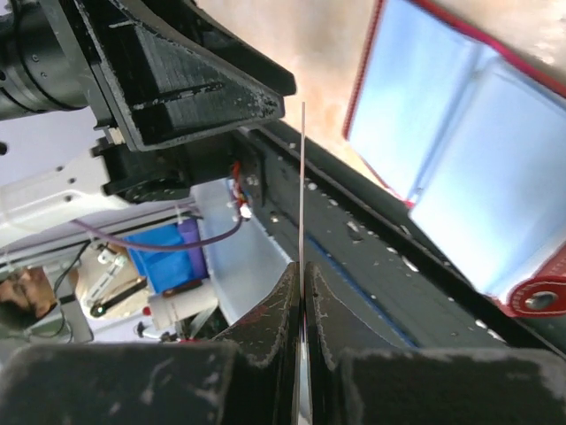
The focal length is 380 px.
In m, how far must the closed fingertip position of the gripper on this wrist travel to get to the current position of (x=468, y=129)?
0.097

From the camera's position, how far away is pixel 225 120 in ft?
0.705

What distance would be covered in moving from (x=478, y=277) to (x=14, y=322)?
5.761ft

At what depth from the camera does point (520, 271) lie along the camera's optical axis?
0.161 metres

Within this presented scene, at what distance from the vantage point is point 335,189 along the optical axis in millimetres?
323

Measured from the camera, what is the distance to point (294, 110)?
335mm

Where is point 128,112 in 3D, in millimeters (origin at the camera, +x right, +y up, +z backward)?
(-80, 52, -205)

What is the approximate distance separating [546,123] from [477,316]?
11.8 centimetres

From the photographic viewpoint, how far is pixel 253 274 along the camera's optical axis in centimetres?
60.3

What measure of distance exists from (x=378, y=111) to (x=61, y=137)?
0.658 m

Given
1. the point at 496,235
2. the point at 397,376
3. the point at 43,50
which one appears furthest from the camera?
the point at 43,50

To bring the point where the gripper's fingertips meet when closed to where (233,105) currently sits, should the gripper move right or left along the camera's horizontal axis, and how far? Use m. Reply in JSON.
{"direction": "left", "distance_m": 0.035}

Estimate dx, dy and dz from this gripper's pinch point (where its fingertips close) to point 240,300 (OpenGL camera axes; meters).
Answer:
(-0.090, -0.149, -0.601)

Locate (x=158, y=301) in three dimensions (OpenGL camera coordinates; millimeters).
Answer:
(-300, -216, -955)

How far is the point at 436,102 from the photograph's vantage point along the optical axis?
0.591 ft

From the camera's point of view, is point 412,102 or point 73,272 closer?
point 412,102

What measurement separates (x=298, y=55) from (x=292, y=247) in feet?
0.645

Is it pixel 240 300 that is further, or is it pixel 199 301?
pixel 199 301

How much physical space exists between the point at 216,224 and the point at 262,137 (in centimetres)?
33.9

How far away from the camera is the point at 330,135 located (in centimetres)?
29.3

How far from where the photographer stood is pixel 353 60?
24.2 cm

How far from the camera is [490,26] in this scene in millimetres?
153

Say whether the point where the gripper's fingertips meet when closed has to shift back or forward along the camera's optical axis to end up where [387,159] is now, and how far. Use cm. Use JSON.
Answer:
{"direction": "forward", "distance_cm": 7.6}

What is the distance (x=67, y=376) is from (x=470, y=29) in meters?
0.185

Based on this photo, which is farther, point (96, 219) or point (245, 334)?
point (96, 219)

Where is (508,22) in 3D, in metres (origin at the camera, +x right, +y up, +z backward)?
(0.091, 0.076, -0.146)

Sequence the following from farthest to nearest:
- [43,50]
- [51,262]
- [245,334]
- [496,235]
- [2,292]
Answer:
[2,292] > [51,262] > [43,50] > [496,235] > [245,334]
